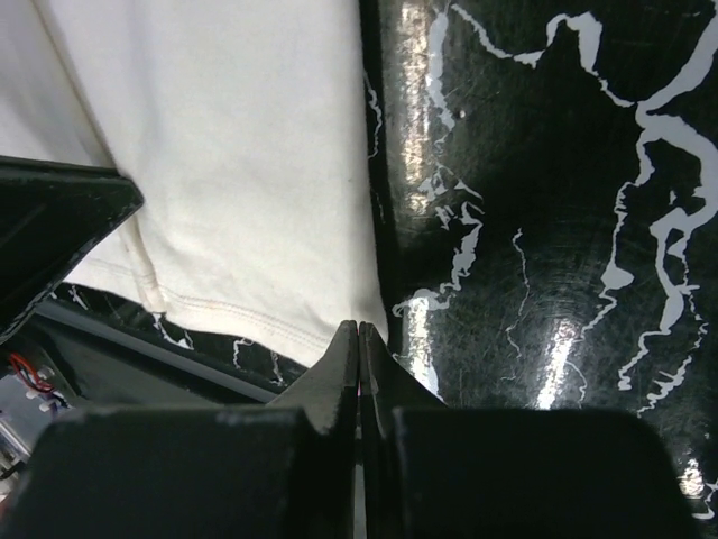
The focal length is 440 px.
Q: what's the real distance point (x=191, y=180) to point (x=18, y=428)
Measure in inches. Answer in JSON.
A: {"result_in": 29.1}
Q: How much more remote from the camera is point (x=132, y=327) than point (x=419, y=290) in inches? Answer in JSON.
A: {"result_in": 4.8}
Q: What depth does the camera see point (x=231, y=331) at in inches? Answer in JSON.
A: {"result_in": 7.8}
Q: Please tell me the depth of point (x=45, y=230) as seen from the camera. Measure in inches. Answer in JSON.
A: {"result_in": 6.0}
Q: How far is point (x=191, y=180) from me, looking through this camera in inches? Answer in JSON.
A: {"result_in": 6.2}
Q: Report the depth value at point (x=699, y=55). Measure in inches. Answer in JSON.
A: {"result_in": 3.2}
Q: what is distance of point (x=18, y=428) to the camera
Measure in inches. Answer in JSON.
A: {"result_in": 26.1}
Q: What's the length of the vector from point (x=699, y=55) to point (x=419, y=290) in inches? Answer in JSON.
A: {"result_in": 3.6}
